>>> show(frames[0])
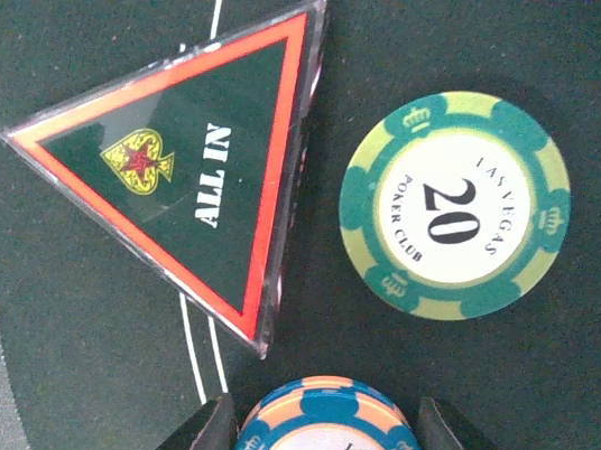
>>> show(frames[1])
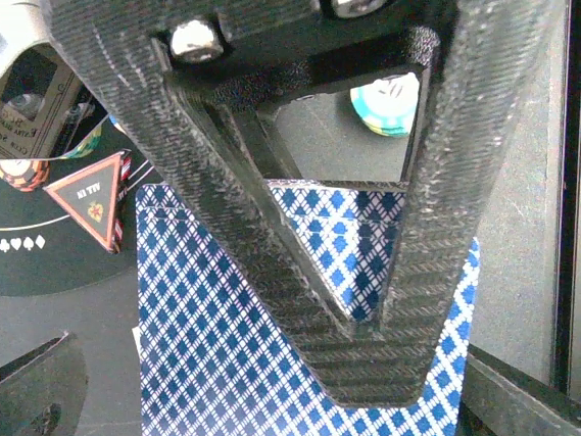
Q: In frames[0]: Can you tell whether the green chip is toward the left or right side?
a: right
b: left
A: a
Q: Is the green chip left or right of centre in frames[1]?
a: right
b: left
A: a
